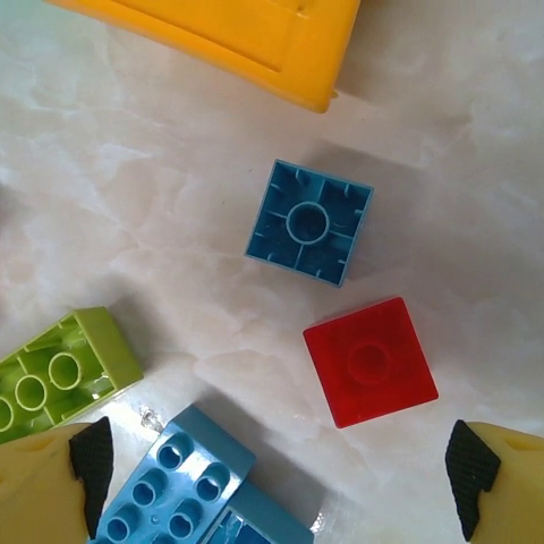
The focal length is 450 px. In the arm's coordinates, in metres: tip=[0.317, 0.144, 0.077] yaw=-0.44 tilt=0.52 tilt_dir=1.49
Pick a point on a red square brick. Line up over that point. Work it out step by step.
Red square brick: at (368, 360)
Going straight down, the gripper lands at: (314, 382)
Offset right in the picture ≈ 0.018 m
Offset up in the picture ≈ 0.011 m
Picture right, in the arm's axes = (cos(yaw), sin(yaw)) = (cos(-0.44), sin(-0.44)) = (0.905, -0.426)
Picture up, in the arm's axes = (-sin(yaw), cos(yaw)) = (0.426, 0.905)
Move = offset right * picture right + offset up * picture up = 0.018 * (0.905, -0.426) + 0.011 * (0.426, 0.905) = (0.021, 0.002) m
Target = tip + move = (0.317, 0.144) + (0.021, 0.002) = (0.338, 0.146) m
Length of the move = sqrt(0.021^2 + 0.002^2) = 0.021 m
Lined up already (within 0.02 m)? 0.021 >= 0.02, so no
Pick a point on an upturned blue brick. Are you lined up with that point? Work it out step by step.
Upturned blue brick: at (309, 221)
Going straight down, the gripper lands at: (314, 382)
Offset right in the picture ≈ 0.001 m
Offset up in the picture ≈ 0.055 m
Picture right, in the arm's axes = (cos(yaw), sin(yaw)) = (cos(-0.44), sin(-0.44)) = (0.905, -0.426)
Picture up, in the arm's axes = (-sin(yaw), cos(yaw)) = (0.426, 0.905)
Move = offset right * picture right + offset up * picture up = 0.001 * (0.905, -0.426) + 0.055 * (0.426, 0.905) = (0.024, 0.049) m
Target = tip + move = (0.317, 0.144) + (0.024, 0.049) = (0.341, 0.193) m
Length of the move = sqrt(0.024^2 + 0.049^2) = 0.055 m
Lined up (within 0.02 m)? 0.055 >= 0.02, so no
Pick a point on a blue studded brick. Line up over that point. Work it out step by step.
Blue studded brick: at (175, 489)
Going straight down, the gripper lands at: (314, 382)
Offset right in the picture ≈ -0.046 m
Offset up in the picture ≈ -0.034 m
Picture right, in the arm's axes = (cos(yaw), sin(yaw)) = (cos(-0.44), sin(-0.44)) = (0.905, -0.426)
Picture up, in the arm's axes = (-sin(yaw), cos(yaw)) = (0.426, 0.905)
Move = offset right * picture right + offset up * picture up = -0.046 * (0.905, -0.426) + (-0.034) * (0.426, 0.905) = (-0.056, -0.011) m
Target = tip + move = (0.317, 0.144) + (-0.056, -0.011) = (0.261, 0.133) m
Length of the move = sqrt((-0.056)^2 + (-0.011)^2) = 0.057 m
Lined up already (within 0.02 m)? 0.057 >= 0.02, so no
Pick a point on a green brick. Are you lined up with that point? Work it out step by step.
Green brick: at (43, 380)
Going straight down, the gripper lands at: (314, 382)
Offset right in the picture ≈ -0.093 m
Offset up in the picture ≈ 0.001 m
Picture right, in the arm's axes = (cos(yaw), sin(yaw)) = (cos(-0.44), sin(-0.44)) = (0.905, -0.426)
Picture up, in the arm's axes = (-sin(yaw), cos(yaw)) = (0.426, 0.905)
Move = offset right * picture right + offset up * picture up = -0.093 * (0.905, -0.426) + 0.001 * (0.426, 0.905) = (-0.084, 0.041) m
Target = tip + move = (0.317, 0.144) + (-0.084, 0.041) = (0.233, 0.185) m
Length of the move = sqrt((-0.084)^2 + 0.041^2) = 0.093 m
Lined up (within 0.02 m)? 0.093 >= 0.02, so no
